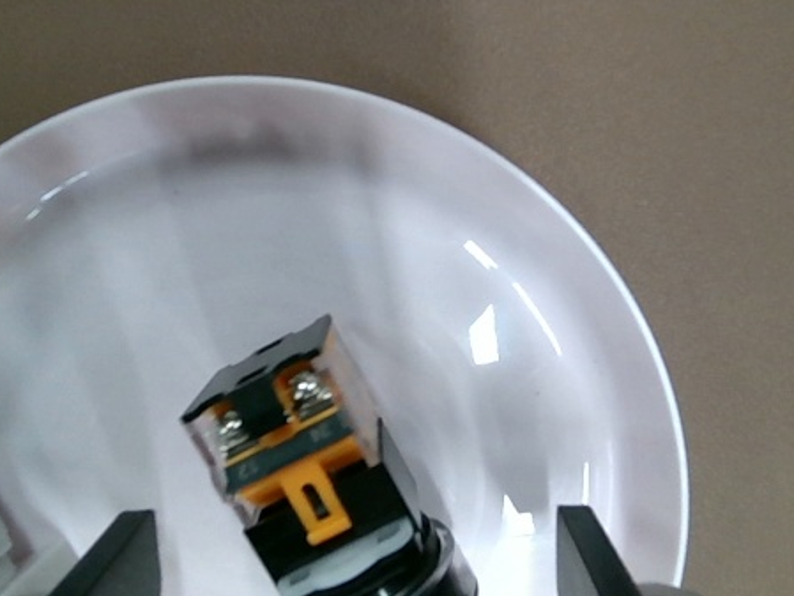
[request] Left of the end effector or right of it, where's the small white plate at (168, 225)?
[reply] Left
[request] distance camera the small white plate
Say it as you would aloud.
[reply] Fourteen centimetres
